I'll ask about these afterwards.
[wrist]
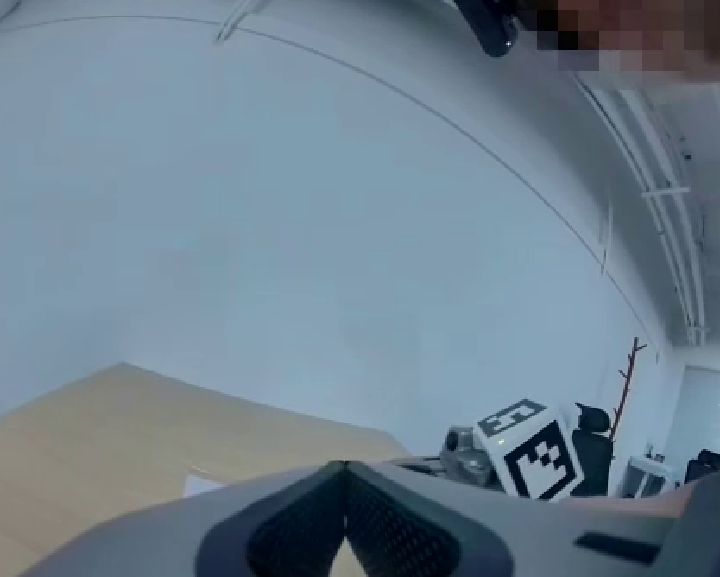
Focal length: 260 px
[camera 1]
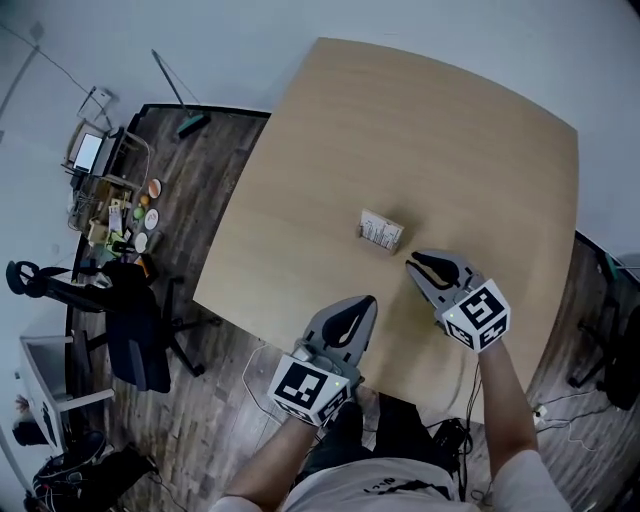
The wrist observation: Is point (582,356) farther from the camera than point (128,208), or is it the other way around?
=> point (582,356)
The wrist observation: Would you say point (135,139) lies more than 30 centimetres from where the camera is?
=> yes
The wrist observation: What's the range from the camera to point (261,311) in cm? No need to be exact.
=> 79 centimetres
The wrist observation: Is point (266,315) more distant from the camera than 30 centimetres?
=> yes
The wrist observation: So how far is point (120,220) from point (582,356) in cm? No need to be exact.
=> 247 centimetres
